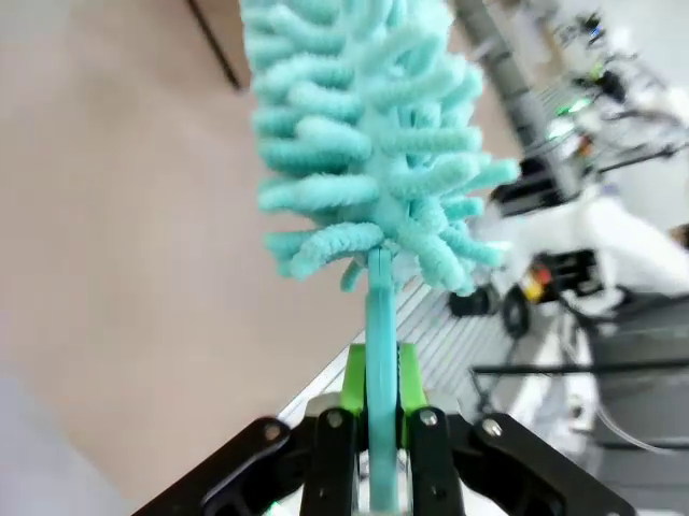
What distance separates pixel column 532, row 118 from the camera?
1752 millimetres
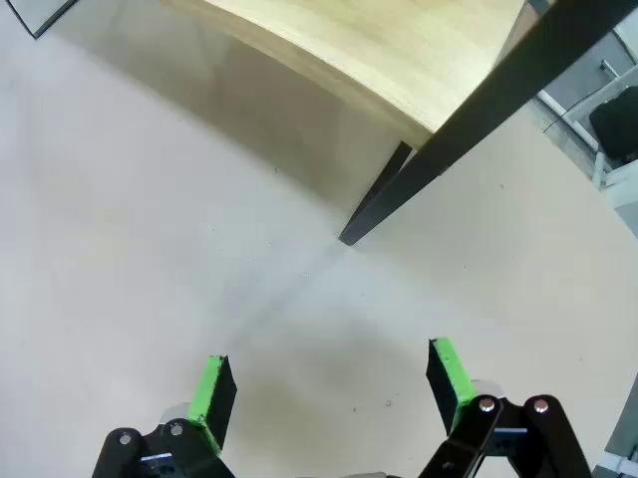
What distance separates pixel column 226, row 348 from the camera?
239 millimetres
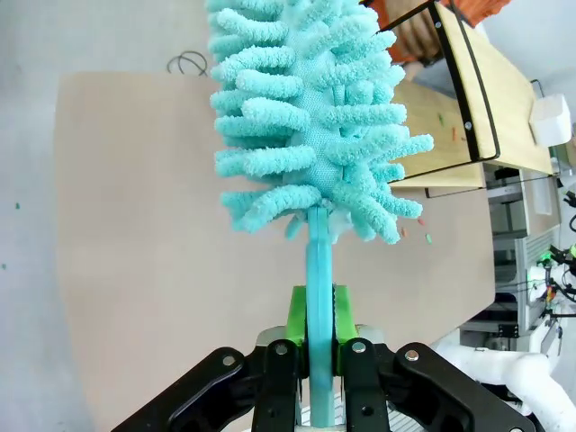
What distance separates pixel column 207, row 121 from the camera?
503 millimetres
